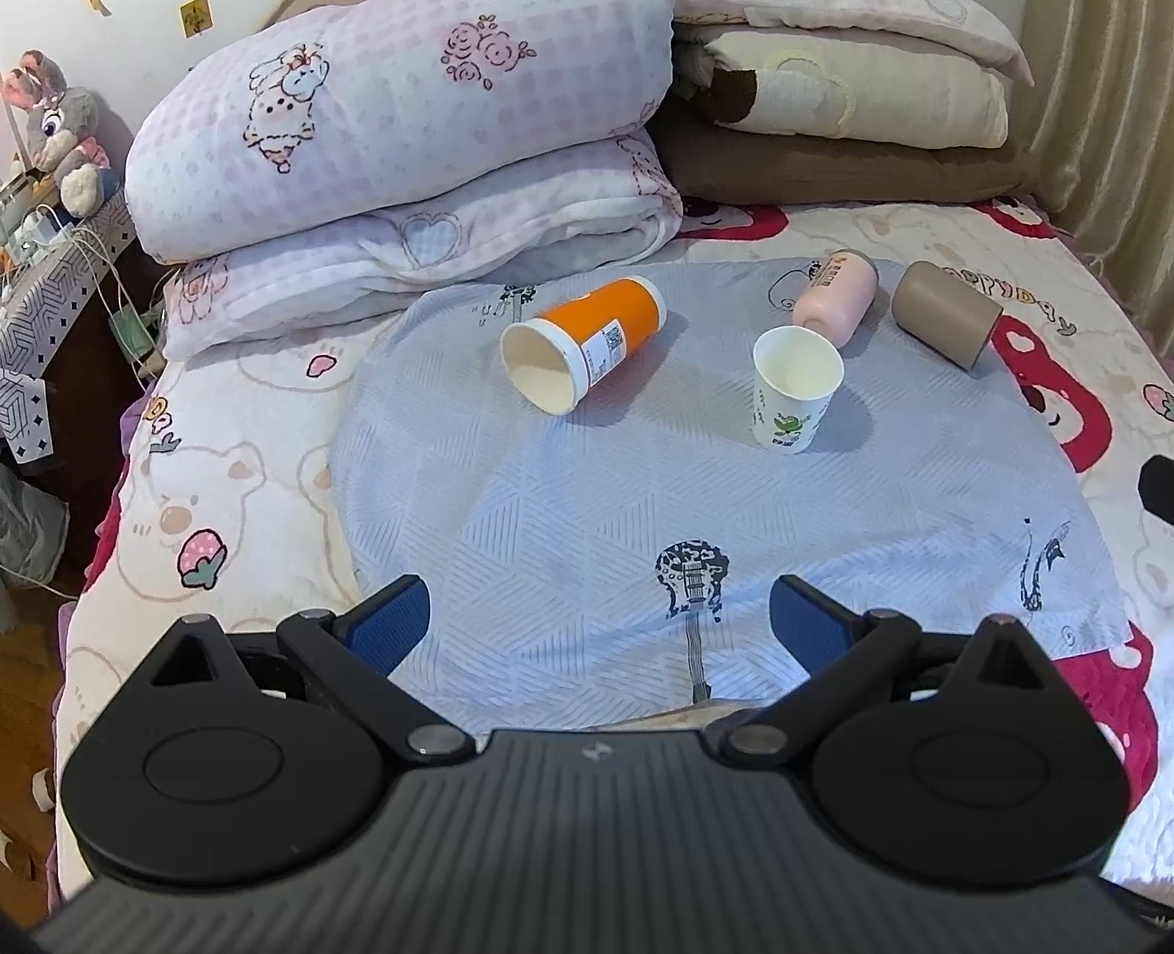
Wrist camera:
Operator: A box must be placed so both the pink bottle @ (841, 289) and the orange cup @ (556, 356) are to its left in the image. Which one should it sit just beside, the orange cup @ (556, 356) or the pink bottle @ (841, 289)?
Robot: The pink bottle
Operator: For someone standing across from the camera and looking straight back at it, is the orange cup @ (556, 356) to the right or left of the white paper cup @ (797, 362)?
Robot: Right
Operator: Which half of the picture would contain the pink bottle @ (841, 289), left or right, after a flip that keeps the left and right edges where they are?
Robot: Right
